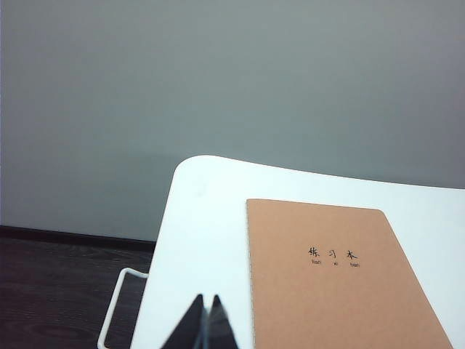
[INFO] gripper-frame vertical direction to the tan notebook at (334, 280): down
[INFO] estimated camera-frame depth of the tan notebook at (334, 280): 33.9 centimeters
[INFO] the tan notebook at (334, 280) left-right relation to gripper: right
